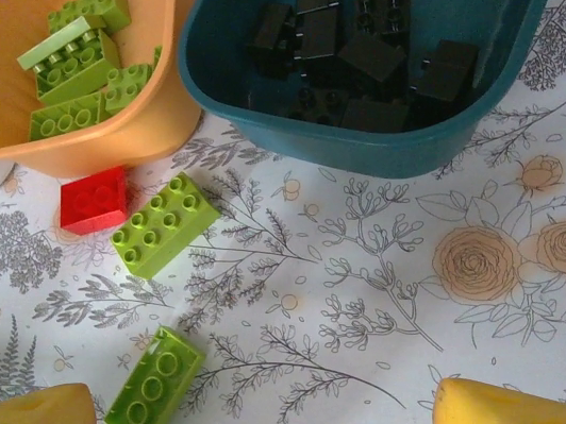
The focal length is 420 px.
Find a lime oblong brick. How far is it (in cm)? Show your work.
Location: (87, 22)
Opposite edges: (19, 62), (99, 17)
Size in the image = √((99 − 19)² + (62 − 17)²) = 92 px
Real size ≈ 6.7 cm
Distance = focal length × real size ÷ size in the image = 420 × 6.7 ÷ 92 = 30.6 cm
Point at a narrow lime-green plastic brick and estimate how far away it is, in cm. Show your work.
Location: (148, 400)
Opposite edges: (130, 376), (178, 406)
Size in the image = √((178 − 130)² + (406 − 376)²) = 57 px
Real size ≈ 3.3 cm
Distance = focal length × real size ÷ size in the image = 420 × 3.3 ÷ 57 = 24.3 cm
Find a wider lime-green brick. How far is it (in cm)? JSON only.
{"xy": [109, 6], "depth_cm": 31.2}
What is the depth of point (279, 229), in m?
0.25
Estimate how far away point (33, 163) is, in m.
0.27
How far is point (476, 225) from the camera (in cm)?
21.0
